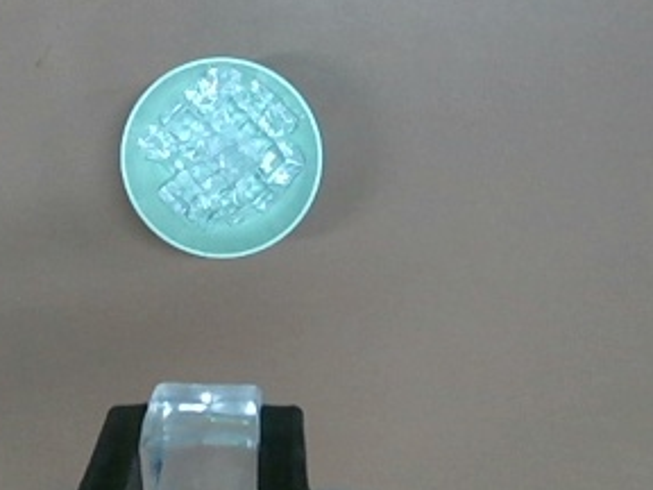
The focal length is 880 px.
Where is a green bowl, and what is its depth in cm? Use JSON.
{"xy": [259, 232], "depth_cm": 60.2}
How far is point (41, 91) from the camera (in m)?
0.633
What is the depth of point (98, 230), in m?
0.641
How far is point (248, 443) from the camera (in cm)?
14.9
